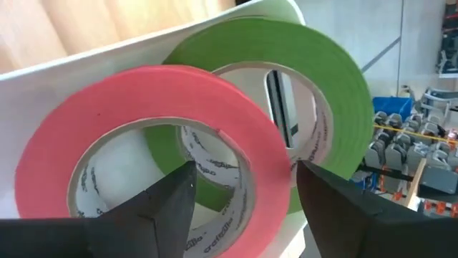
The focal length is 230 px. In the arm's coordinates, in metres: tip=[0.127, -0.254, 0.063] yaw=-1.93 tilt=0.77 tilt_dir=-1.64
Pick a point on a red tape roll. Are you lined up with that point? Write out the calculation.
Red tape roll: at (152, 93)
Spot straight below the gripper: (249, 169)
Gap right in the picture ≈ -0.040 m
Gap up in the picture ≈ 0.035 m
Picture right, in the arm's axes = (cos(yaw), sin(yaw)) = (cos(-1.93), sin(-1.93)) = (-0.352, -0.936)
Picture up, in the arm's axes = (-sin(yaw), cos(yaw)) = (0.936, -0.352)
Move = gap right × picture right + gap up × picture up = -0.040 × (-0.352, -0.936) + 0.035 × (0.936, -0.352) = (0.047, 0.025) m
New position = tip + move = (0.127, -0.254) + (0.047, 0.025) = (0.174, -0.229) m
Distance to move = √(0.047² + 0.025²) = 0.053 m
Lined up (within 0.02 m)? 0.053 ≥ 0.02, so no
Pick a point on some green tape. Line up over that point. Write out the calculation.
Green tape: at (255, 39)
Spot straight below the gripper: (249, 169)
Gap right in the picture ≈ 0.004 m
Gap up in the picture ≈ 0.059 m
Picture right, in the arm's axes = (cos(yaw), sin(yaw)) = (cos(-1.93), sin(-1.93)) = (-0.352, -0.936)
Picture up, in the arm's axes = (-sin(yaw), cos(yaw)) = (0.936, -0.352)
Move = gap right × picture right + gap up × picture up = 0.004 × (-0.352, -0.936) + 0.059 × (0.936, -0.352) = (0.054, -0.025) m
New position = tip + move = (0.127, -0.254) + (0.054, -0.025) = (0.181, -0.279) m
Distance to move = √(0.054² + (-0.025)²) = 0.060 m
Lined up to begin with (within 0.02 m)? 0.060 ≥ 0.02, so no
